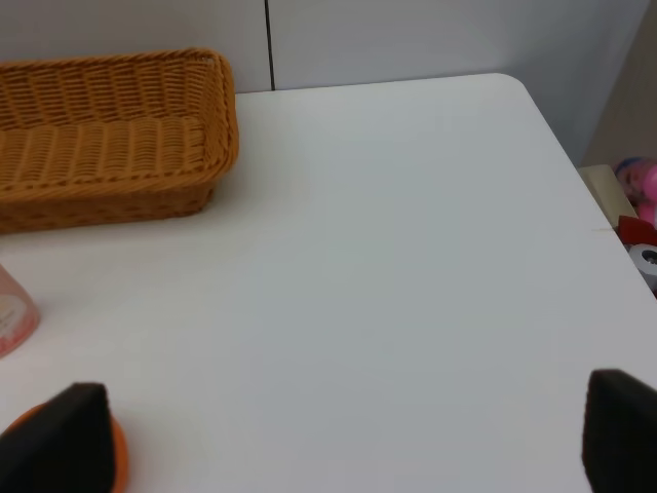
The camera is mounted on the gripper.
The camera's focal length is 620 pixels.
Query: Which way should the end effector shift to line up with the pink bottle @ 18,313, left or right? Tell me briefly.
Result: Hmm, left.
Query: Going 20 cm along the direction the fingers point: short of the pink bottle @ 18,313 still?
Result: Yes.
